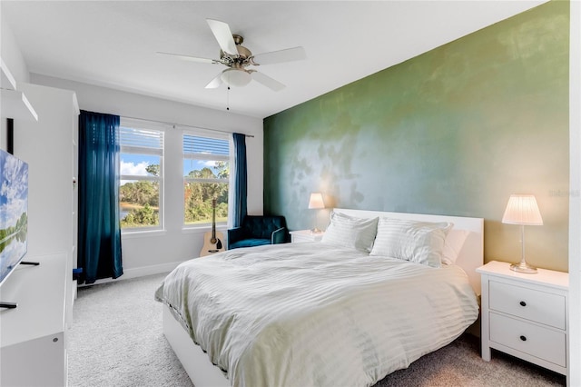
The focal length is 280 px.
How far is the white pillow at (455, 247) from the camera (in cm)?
248.4
